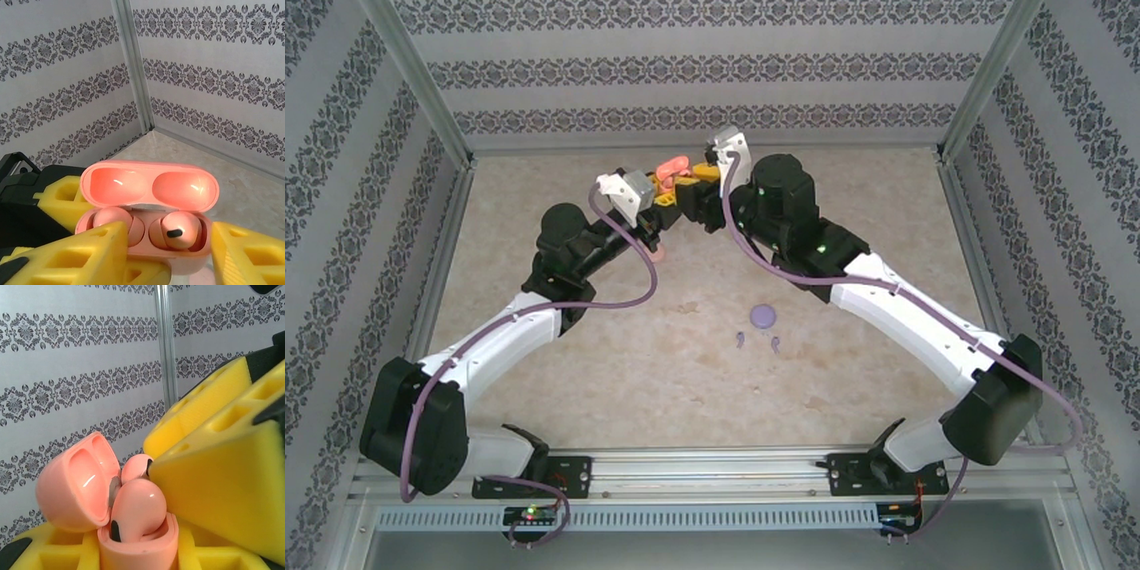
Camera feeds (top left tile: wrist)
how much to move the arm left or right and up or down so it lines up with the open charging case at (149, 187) Left: 0.8 cm and up: 1.2 cm
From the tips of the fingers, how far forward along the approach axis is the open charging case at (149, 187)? 1.4 cm
